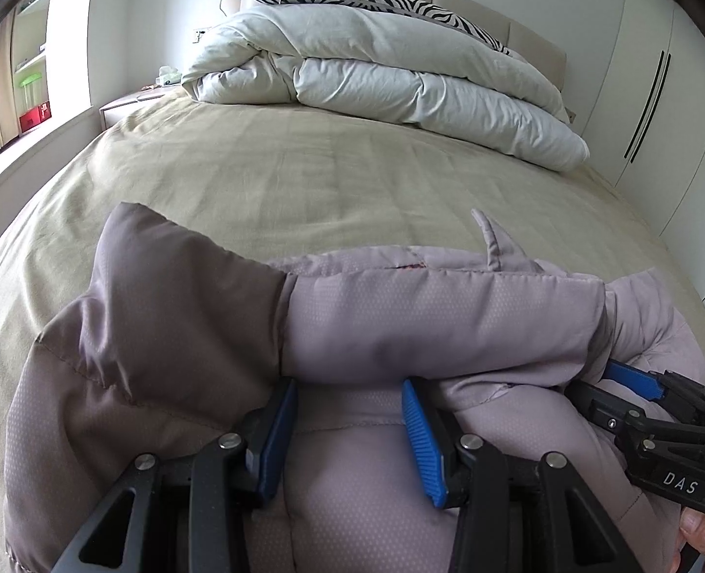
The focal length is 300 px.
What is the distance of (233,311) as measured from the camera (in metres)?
0.099

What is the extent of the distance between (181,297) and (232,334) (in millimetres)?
22

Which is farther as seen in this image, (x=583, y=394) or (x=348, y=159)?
(x=348, y=159)

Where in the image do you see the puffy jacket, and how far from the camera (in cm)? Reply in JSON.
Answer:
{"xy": [395, 313], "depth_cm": 9.9}

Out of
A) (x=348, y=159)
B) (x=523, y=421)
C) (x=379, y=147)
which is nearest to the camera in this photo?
(x=523, y=421)

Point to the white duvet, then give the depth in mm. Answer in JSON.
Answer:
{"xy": [395, 78], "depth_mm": 484}

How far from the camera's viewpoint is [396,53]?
45.6 centimetres

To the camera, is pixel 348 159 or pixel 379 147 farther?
pixel 379 147

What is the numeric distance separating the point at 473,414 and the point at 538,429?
2.6cm

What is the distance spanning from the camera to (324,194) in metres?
0.276

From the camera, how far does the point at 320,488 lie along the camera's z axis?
76mm

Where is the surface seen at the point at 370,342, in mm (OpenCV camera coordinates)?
(6, 19, 99)

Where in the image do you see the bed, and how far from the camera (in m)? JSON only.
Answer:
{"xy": [296, 166], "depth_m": 0.307}

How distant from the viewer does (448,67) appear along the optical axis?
478mm

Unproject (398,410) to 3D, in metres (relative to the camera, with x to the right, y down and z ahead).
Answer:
(0.017, 0.046, 0.103)

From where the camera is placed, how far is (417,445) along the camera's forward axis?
8.3cm

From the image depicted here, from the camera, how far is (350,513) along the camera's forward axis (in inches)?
2.66

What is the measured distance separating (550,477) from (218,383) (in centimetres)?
10.2

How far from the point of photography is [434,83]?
1.611 ft

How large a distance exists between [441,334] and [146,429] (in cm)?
10.3
